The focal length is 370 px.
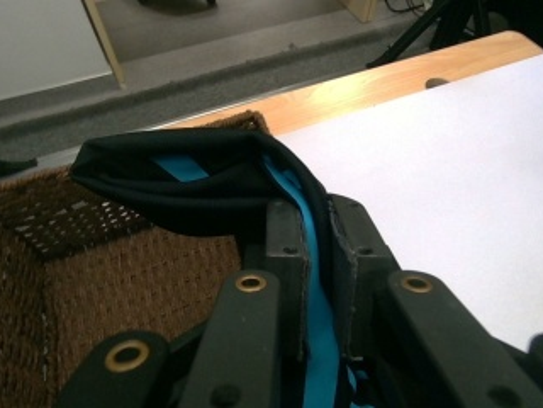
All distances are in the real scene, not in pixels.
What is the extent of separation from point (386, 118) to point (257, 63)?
3.793ft

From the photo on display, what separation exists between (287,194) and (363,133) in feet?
1.424

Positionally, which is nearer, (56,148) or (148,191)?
(148,191)

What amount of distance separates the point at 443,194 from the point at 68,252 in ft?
1.454

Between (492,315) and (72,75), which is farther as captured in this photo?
(72,75)

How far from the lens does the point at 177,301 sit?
14.54 inches

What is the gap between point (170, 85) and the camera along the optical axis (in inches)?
57.87

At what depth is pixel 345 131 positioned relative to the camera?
1.690 ft

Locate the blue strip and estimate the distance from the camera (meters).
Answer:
(319, 298), 0.091 meters

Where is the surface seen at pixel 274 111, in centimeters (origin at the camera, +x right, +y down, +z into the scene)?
(0.4, -14.1, 56.0)

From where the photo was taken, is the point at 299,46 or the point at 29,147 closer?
the point at 29,147

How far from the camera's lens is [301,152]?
1.612 feet

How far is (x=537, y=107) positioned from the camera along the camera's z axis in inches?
21.87

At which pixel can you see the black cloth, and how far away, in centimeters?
(195, 181), 11.8 centimeters

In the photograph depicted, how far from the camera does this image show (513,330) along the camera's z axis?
0.366 metres

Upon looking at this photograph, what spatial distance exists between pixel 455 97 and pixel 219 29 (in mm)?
1401

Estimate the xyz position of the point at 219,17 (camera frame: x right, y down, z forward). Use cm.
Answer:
(-24.6, -88.7, 174.4)

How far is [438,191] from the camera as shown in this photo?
46.2 centimetres

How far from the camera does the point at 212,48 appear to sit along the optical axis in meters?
1.611
